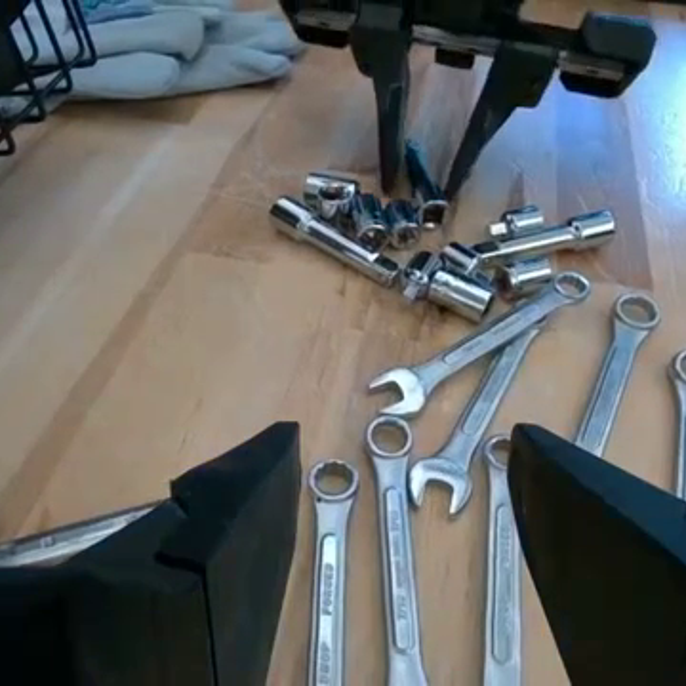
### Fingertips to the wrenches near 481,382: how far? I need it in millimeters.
148

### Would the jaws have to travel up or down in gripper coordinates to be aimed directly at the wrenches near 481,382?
down

